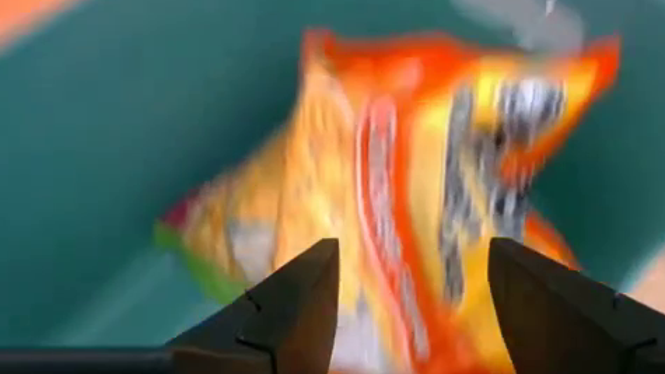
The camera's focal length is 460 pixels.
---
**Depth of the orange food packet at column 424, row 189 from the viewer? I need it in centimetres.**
13.7 cm

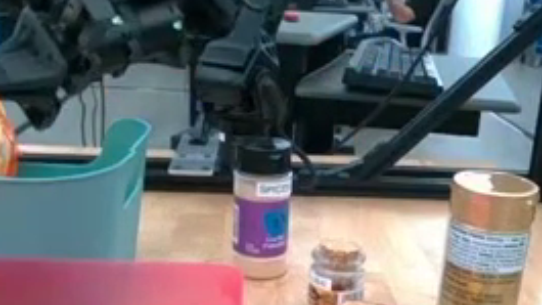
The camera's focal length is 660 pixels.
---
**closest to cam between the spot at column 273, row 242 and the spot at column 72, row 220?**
The spot at column 72, row 220

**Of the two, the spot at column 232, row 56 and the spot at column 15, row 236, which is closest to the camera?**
The spot at column 15, row 236

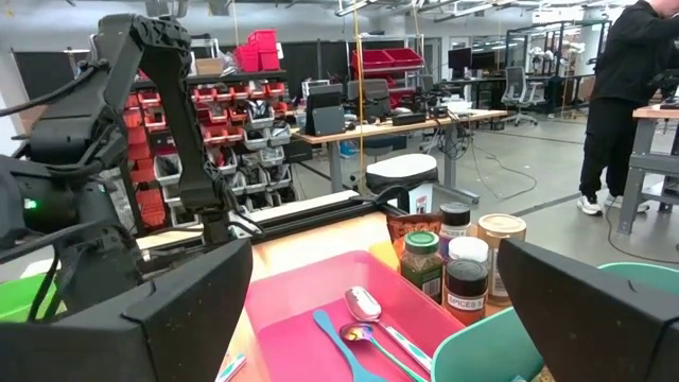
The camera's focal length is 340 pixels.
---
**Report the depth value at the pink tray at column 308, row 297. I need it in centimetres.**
48.6 cm

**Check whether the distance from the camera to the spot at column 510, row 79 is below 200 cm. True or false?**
False

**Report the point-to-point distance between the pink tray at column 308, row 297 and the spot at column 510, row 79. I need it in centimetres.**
577.8 cm

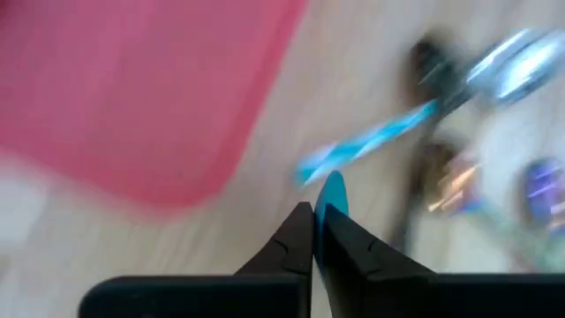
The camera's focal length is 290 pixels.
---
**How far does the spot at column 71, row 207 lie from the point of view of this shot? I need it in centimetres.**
11.7 cm

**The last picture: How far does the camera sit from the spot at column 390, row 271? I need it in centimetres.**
5.8 cm

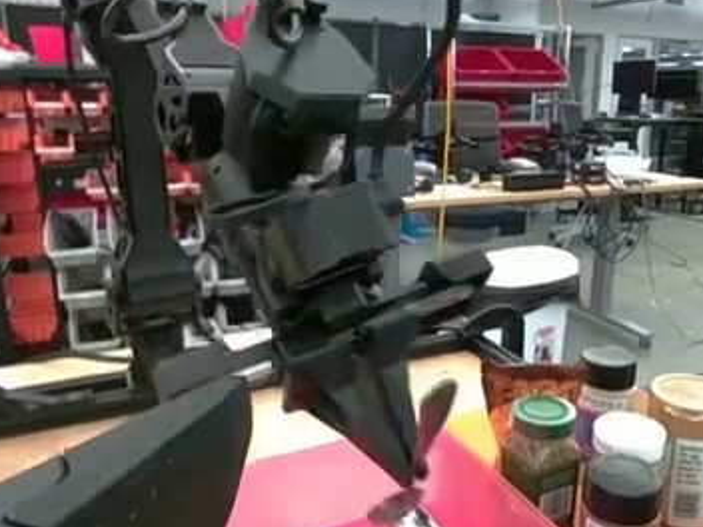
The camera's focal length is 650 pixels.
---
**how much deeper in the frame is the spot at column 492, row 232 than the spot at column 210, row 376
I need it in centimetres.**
332.7 cm

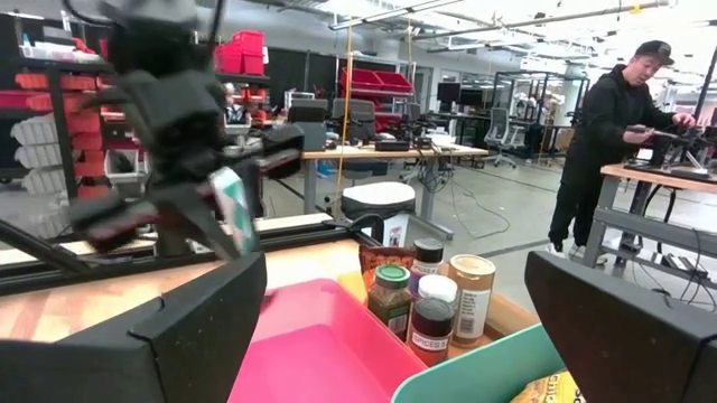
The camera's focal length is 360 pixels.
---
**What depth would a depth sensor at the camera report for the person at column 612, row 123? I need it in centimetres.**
225.1 cm

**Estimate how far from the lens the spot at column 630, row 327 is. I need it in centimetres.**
7.1 cm

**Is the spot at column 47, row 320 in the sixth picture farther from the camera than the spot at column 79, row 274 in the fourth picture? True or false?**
True

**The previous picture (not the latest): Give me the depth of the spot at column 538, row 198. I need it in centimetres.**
260.5 cm

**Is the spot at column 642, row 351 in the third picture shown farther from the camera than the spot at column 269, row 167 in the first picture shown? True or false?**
False

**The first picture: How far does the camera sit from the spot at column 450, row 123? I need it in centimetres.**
13.5 cm

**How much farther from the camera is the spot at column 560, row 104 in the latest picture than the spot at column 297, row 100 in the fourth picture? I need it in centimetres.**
538.0 cm

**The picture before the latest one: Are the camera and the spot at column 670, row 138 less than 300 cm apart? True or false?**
False

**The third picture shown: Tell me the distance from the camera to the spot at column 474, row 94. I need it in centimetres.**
547.0 cm

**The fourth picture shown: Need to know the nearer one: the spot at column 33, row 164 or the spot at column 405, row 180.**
The spot at column 33, row 164

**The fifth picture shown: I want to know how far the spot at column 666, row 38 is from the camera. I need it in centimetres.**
533.6 cm

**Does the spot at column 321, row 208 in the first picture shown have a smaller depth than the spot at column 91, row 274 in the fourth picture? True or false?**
False

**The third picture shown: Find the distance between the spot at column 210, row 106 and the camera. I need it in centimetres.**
215.7 cm

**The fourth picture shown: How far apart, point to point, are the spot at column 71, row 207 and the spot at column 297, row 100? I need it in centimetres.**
11.1 cm

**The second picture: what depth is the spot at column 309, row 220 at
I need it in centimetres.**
67.7 cm

